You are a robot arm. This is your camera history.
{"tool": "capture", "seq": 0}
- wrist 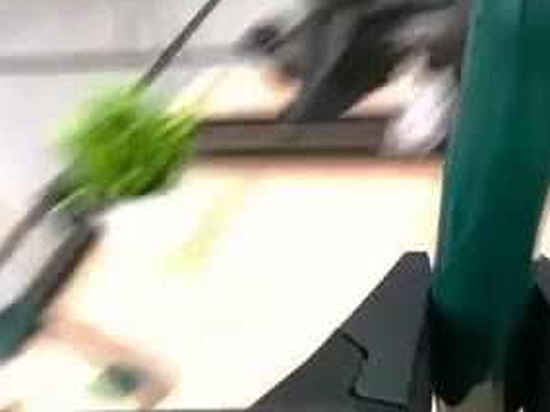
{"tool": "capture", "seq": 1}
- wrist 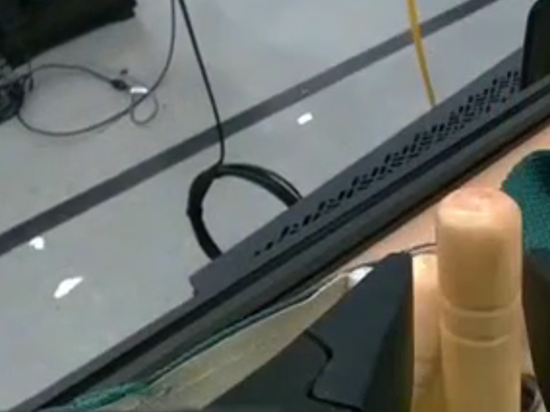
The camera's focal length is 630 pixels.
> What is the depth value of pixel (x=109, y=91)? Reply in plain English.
I'd estimate 199.5 cm.
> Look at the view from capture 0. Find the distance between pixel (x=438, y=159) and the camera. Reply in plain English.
Close to 61.1 cm.
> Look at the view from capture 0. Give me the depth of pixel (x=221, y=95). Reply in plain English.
The camera is 80.6 cm from pixel (x=221, y=95).
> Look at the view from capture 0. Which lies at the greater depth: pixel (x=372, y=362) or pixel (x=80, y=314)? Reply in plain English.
pixel (x=80, y=314)
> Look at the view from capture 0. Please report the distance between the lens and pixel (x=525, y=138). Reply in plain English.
Maybe 7.1 cm.
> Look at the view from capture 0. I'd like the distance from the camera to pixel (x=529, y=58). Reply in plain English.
I'd estimate 6.6 cm.
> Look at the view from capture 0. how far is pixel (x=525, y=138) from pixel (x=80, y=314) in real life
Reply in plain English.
About 57.1 cm apart.
